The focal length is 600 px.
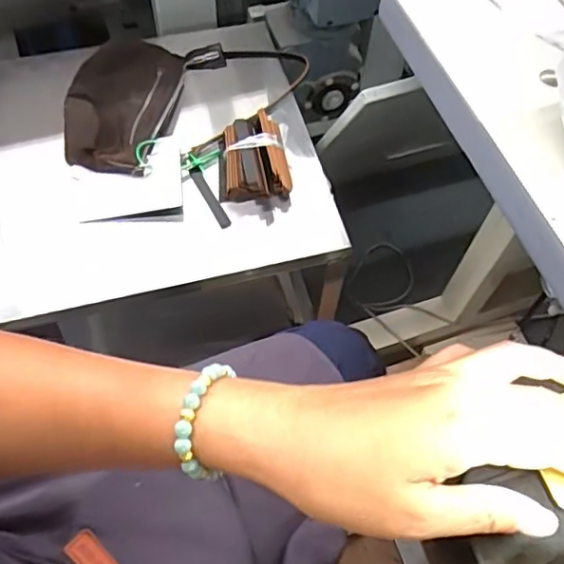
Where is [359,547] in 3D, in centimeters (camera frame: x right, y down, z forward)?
(12.3, 42.3, 95.1)

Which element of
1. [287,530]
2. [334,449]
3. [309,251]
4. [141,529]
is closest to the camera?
[334,449]

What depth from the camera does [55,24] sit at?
133.6 centimetres

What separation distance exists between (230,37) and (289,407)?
0.83 meters

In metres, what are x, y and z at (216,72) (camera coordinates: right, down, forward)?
(-0.102, -0.328, 0.935)

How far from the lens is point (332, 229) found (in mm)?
782

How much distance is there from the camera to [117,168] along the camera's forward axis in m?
0.80

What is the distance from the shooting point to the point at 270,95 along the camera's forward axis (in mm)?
899

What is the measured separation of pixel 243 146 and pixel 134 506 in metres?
0.52

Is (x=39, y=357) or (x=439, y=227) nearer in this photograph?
(x=39, y=357)

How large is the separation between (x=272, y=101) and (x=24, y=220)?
0.40m

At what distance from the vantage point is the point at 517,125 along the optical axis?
574 mm

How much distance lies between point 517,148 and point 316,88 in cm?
55.6

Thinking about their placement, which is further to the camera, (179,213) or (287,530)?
(179,213)

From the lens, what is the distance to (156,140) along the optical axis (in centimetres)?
82.5

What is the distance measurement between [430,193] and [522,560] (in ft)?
3.94

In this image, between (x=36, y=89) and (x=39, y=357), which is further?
(x=36, y=89)

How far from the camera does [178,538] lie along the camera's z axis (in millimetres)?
427

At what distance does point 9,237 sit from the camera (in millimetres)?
851

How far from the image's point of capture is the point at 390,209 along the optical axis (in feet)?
4.59

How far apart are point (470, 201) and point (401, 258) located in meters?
0.21

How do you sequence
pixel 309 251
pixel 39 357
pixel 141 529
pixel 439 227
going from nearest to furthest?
pixel 39 357
pixel 141 529
pixel 309 251
pixel 439 227

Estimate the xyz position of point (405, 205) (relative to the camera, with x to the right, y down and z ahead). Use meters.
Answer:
(0.291, -0.180, 1.404)
